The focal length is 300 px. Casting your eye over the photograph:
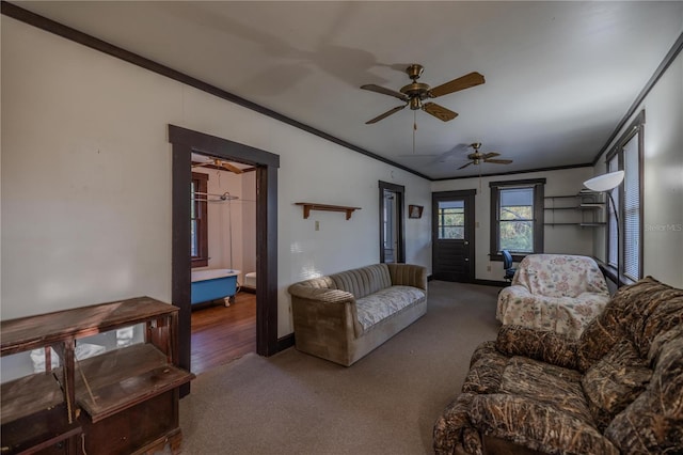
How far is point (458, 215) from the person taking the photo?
23.8 ft

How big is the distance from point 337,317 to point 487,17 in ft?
8.45

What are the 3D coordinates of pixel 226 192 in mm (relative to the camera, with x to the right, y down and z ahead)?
(-2399, -725, 6273)

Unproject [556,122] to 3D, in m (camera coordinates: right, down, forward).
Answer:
(2.56, -1.25, 3.57)

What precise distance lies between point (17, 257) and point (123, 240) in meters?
0.52

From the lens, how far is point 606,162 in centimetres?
464

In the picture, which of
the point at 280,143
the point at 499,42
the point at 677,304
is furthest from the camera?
the point at 280,143

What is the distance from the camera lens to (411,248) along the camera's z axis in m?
6.43

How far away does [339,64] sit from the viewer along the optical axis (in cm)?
229

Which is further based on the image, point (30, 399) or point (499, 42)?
point (499, 42)

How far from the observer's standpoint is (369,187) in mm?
4961

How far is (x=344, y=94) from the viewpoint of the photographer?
2797mm

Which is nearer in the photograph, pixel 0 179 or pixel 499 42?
pixel 0 179

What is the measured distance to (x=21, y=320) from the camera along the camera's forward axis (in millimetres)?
1644

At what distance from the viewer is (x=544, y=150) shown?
483cm

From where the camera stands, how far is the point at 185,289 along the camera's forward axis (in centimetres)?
244

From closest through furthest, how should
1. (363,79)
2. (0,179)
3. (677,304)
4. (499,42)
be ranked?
(677,304)
(0,179)
(499,42)
(363,79)

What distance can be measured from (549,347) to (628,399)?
2.41ft

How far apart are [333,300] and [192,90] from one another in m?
2.26

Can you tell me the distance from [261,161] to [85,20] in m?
1.57

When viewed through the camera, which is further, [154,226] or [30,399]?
[154,226]

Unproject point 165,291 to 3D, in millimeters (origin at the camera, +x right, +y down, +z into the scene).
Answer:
(-1374, 497, 2348)

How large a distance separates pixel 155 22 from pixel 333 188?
260 cm
